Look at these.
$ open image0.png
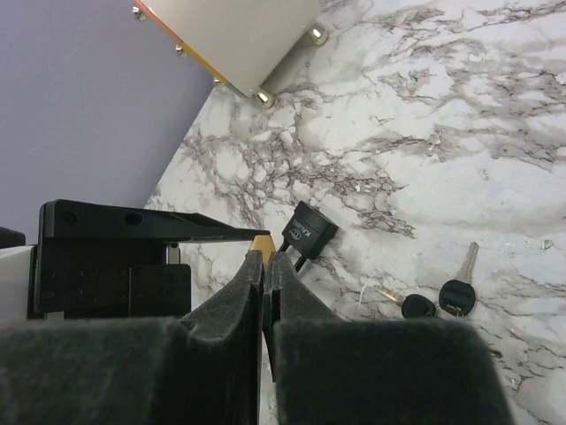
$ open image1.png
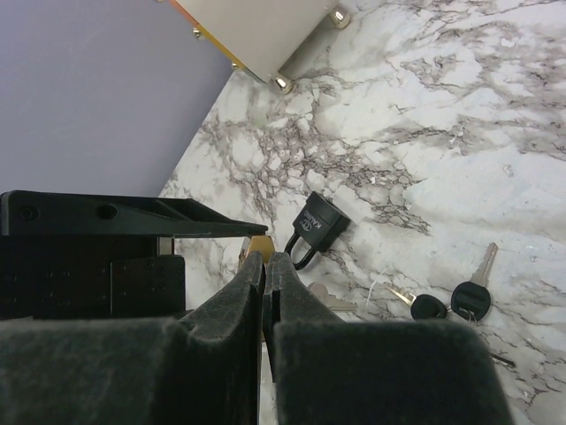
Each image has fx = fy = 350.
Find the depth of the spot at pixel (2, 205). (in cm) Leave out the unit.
15.6

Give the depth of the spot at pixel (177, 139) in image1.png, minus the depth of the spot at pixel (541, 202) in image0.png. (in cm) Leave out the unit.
47.2

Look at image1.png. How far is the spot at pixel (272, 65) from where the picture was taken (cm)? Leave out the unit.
50.7

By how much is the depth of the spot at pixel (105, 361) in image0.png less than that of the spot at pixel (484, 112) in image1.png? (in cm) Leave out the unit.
28.9

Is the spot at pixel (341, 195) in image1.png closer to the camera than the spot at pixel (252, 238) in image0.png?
No

